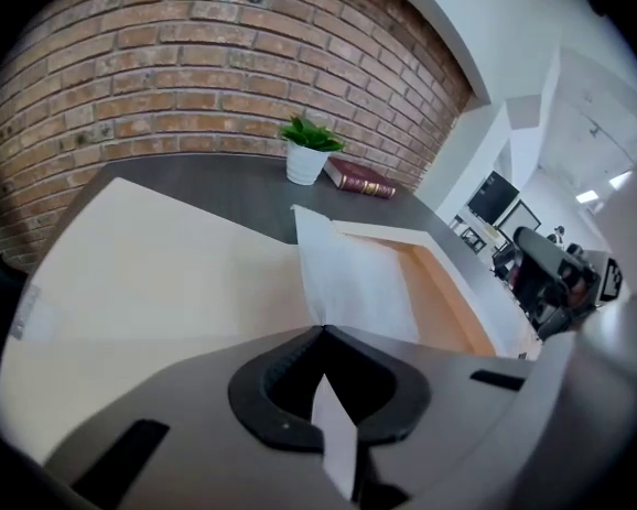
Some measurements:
Point <271, 193> has a depth from the camera of 35.2 centimeters.
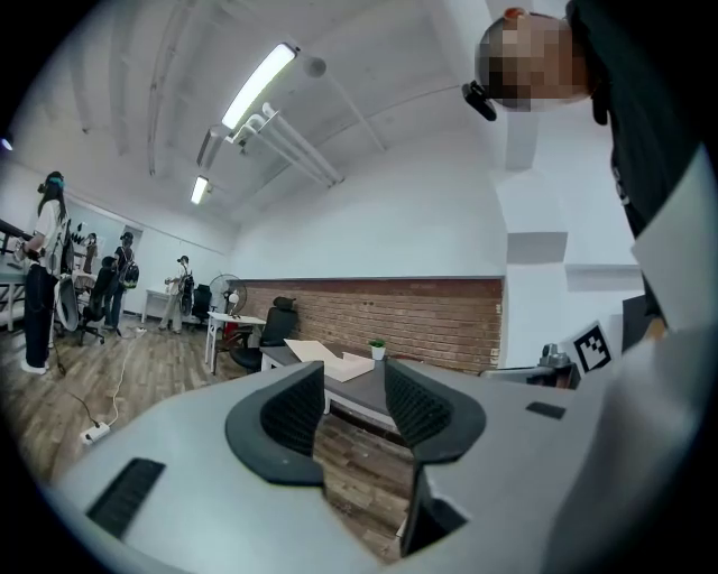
Point <342, 142> has a depth from the camera of 184.1 centimeters.
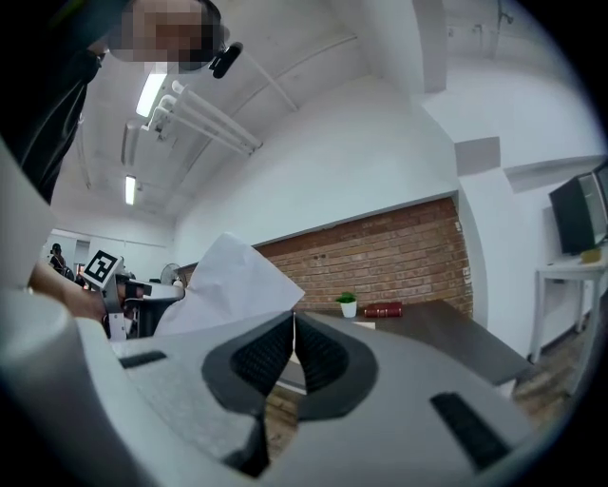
Point <269, 133> has a depth from the camera of 169.4 centimeters.
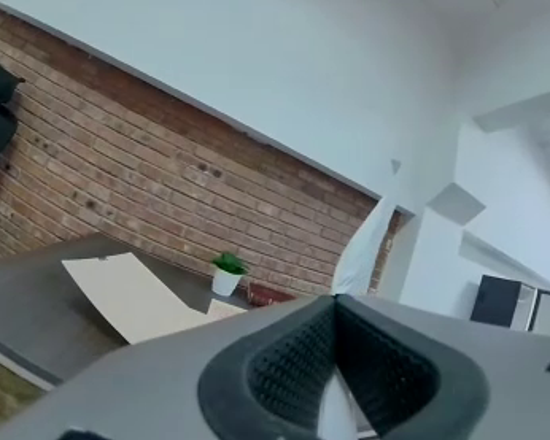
Point <202, 116> has a depth from the camera of 109.1 centimeters.
